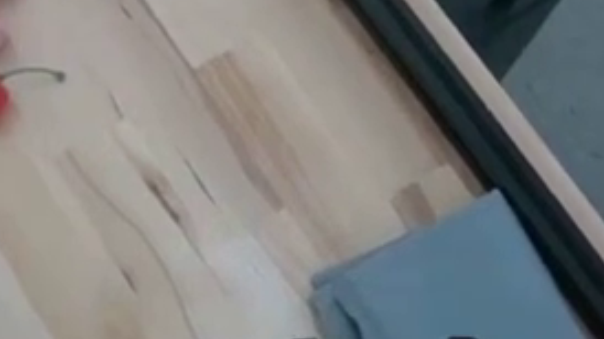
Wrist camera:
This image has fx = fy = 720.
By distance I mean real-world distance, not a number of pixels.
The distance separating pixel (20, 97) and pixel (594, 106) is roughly 1.232 meters.
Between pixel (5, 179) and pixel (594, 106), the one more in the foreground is pixel (5, 179).
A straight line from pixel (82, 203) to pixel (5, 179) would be 0.041 meters long.
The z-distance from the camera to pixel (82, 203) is 0.363 meters.
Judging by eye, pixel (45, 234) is 0.355 meters from the camera.
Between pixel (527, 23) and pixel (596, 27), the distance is 0.745 meters.
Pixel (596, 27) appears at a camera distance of 1.455 meters.
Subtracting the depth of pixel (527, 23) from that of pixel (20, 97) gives -0.424 meters.
